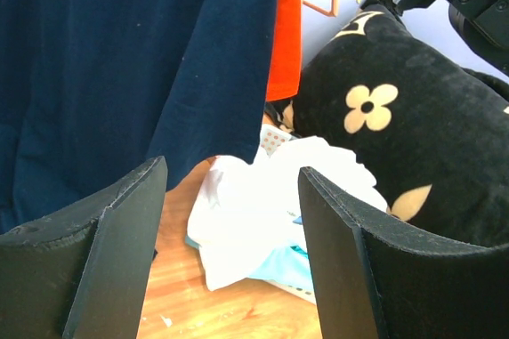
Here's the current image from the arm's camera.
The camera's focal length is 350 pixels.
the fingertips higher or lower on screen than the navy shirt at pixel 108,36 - Lower
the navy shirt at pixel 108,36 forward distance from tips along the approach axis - 201mm
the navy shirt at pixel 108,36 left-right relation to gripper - Left
